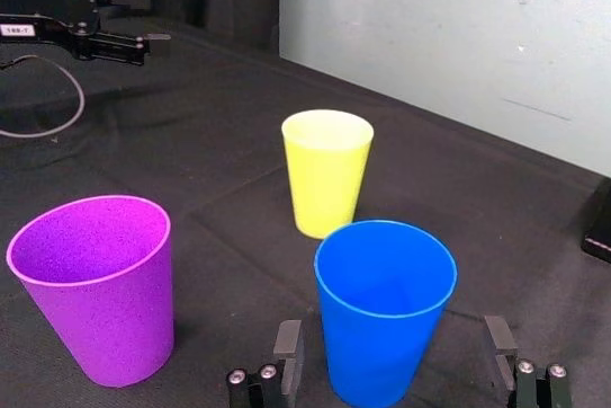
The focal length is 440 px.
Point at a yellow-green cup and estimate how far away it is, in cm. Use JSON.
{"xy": [323, 202], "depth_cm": 31.3}
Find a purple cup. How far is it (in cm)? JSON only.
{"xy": [91, 260], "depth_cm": 23.1}
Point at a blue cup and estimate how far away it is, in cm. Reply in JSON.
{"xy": [386, 275], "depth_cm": 24.0}
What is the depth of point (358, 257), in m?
0.23
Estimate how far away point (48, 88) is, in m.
0.52
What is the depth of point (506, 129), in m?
0.79
